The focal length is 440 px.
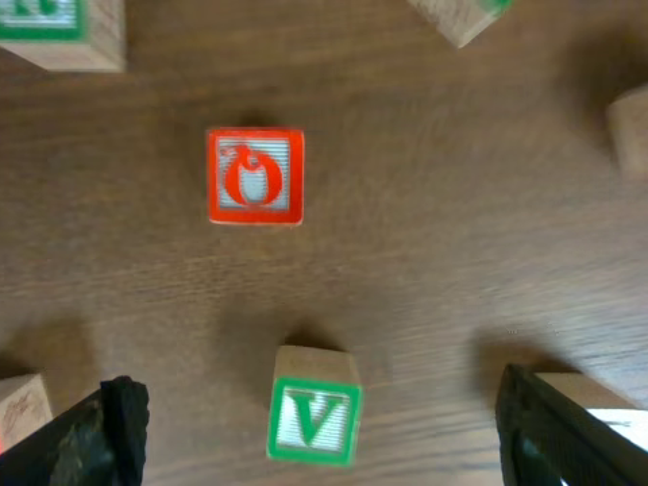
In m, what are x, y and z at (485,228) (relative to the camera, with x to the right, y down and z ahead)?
(0.066, -0.006, 0.183)

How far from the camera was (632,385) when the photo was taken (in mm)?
193

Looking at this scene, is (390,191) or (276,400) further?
(390,191)

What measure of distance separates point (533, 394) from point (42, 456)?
0.085 metres

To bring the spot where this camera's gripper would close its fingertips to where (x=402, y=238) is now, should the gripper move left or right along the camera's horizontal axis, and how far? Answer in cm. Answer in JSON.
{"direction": "right", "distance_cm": 3.7}

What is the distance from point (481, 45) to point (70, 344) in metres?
0.206

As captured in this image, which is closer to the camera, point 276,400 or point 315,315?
point 276,400

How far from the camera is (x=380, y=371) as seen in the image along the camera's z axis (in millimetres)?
187

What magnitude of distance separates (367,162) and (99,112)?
108 mm

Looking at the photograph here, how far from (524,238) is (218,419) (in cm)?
15.0

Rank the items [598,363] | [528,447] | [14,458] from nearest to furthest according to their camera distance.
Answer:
[14,458]
[528,447]
[598,363]

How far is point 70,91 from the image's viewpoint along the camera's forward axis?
167 millimetres

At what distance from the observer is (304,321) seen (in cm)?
18.2

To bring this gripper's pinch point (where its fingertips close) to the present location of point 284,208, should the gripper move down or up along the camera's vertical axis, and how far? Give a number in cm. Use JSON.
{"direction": "up", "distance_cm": 4.5}

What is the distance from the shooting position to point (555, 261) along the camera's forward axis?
0.610 ft

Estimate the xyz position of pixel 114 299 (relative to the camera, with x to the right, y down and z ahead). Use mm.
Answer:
(-86, 23, 177)

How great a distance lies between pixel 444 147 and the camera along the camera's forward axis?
0.178 m

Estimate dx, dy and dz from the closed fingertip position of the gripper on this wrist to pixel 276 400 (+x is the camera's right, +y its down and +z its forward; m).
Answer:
(-0.012, 0.021, 0.058)

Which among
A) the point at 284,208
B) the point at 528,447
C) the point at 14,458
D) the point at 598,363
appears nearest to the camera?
the point at 14,458

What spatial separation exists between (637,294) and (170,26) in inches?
8.71

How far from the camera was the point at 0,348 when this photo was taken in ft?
0.577

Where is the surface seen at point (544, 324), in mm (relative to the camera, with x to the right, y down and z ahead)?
(94, 35, 189)

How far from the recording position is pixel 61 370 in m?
0.178

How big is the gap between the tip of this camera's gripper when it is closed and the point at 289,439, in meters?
0.070

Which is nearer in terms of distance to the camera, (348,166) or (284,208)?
(284,208)

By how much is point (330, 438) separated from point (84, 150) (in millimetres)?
145

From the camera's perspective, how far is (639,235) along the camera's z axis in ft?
0.612
